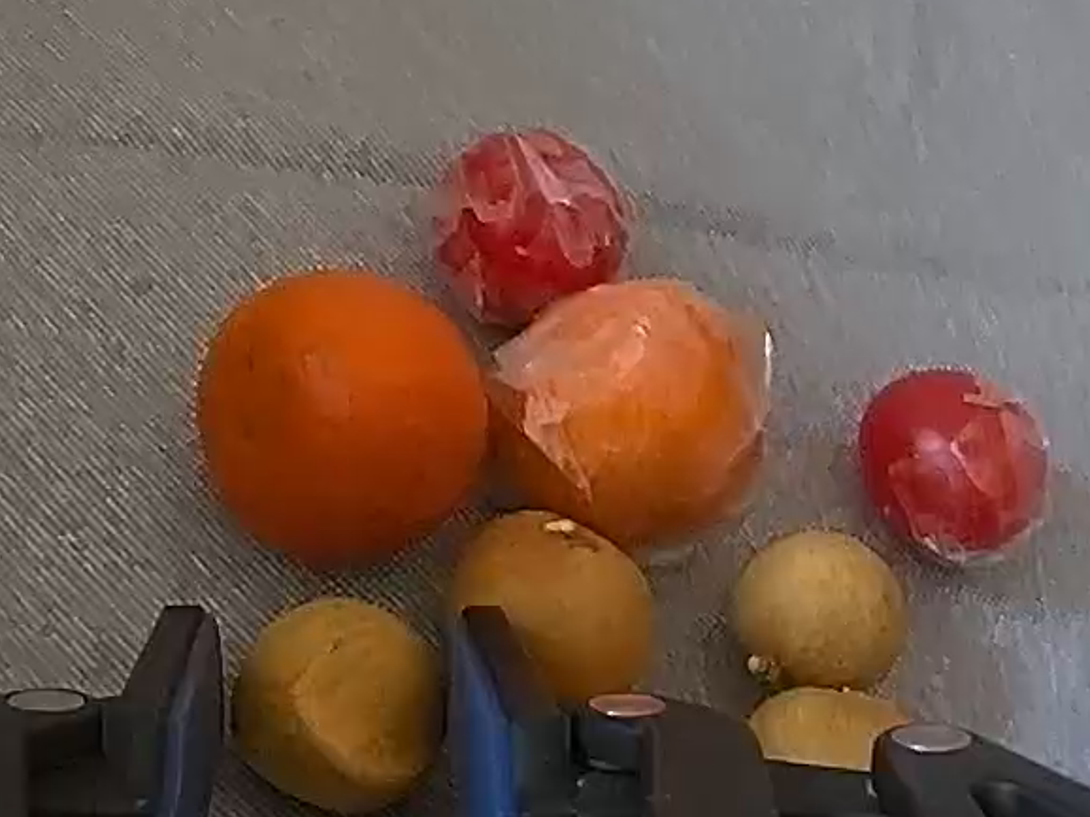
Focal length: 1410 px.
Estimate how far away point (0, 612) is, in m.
0.175
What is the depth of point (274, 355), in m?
0.176
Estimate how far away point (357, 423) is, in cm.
17.3
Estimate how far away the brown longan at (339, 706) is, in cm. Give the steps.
Actual size ≈ 2.6 cm
Edges: (339, 597), (339, 816)
Apparent size = 816 - 597 = 219 px
Depth = focal length × actual size / apparent size = 1410 × 2.6 / 219 = 16.7 cm
